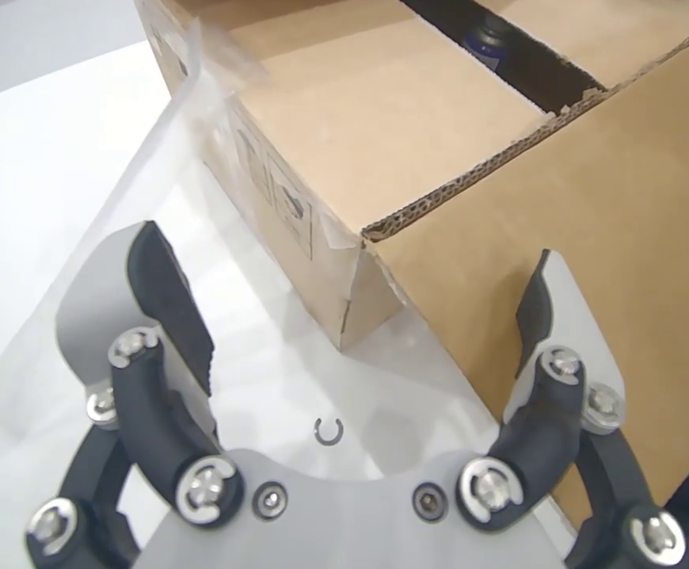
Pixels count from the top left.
[request] What is the distance between the camera and the spot at <256, 204> (millimetres)? Leave out the unit.
[reply] 226
[request] I'm checking: the spot at <496, 317> further than 300 mm from the camera? True or false?
[reply] False
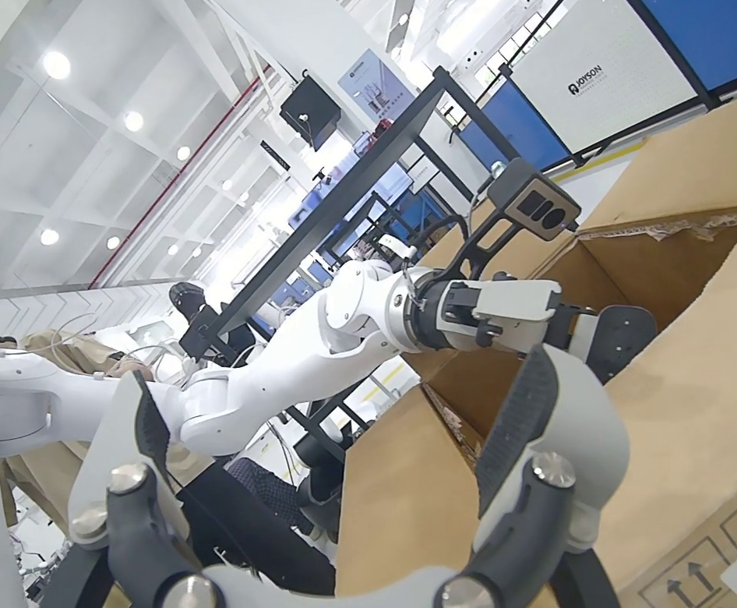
[request] What is the distance between the camera and the spot at <530, 341> (millimetres)? Leave out the unit.
[reply] 275
[request] I'm checking: the box at <708, 404> further than 400 mm from the camera? True or false?
[reply] False
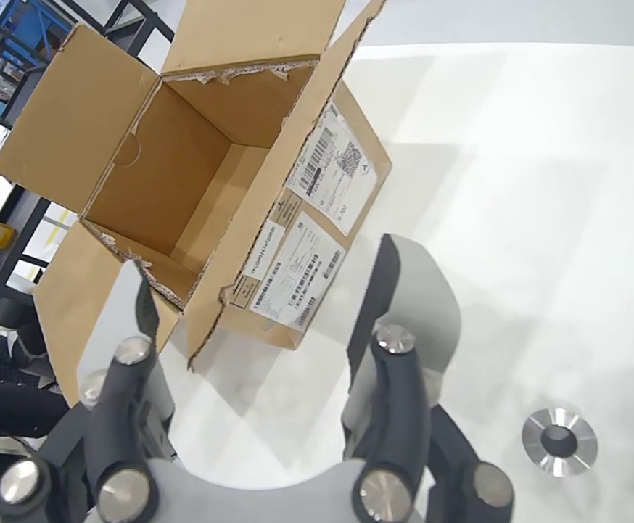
[request] What is the distance between the camera and the spot at <133, 105> (millimetres)? Leave out the unit.
[reply] 446
[request] I'm checking: the box at <196, 165> further than 1000 mm from the camera? True or false?
[reply] False
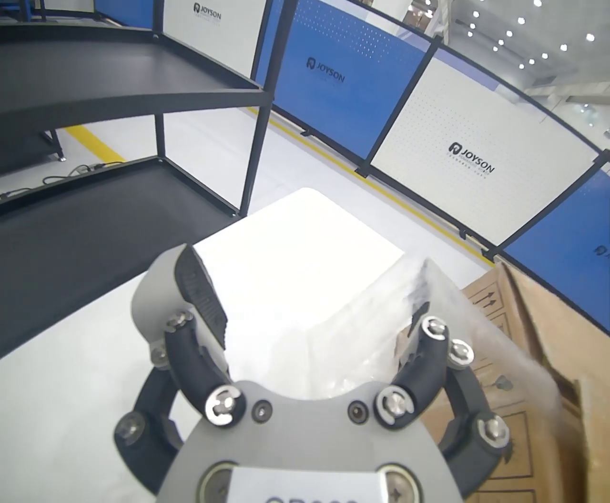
[request] What is the distance between the camera and the box at <538, 342> (millimetres)? Leave out the unit.
[reply] 139
[request] I'm checking: the spot at <551, 245> further than 1000 mm from the camera? True or false?
[reply] True
